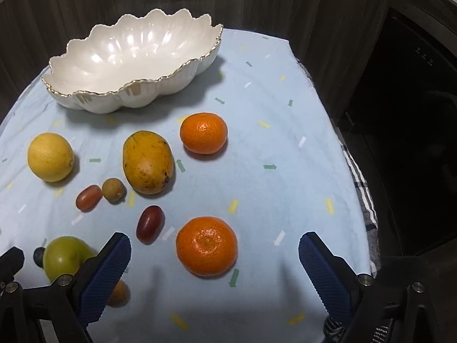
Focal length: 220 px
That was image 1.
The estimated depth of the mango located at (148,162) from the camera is 7.2 inches.
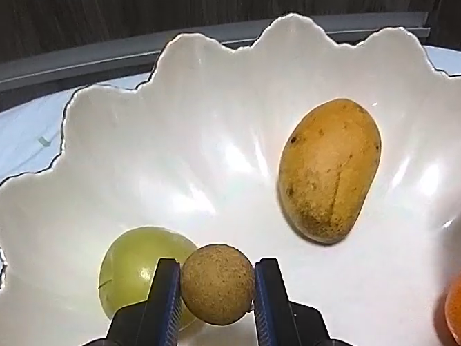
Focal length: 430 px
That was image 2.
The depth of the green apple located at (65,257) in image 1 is 4.9 inches.
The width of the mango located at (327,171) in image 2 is 1.9 inches.
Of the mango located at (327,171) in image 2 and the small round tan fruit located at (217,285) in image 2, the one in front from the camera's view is the small round tan fruit.
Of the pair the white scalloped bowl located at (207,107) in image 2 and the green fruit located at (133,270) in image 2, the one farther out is the white scalloped bowl.
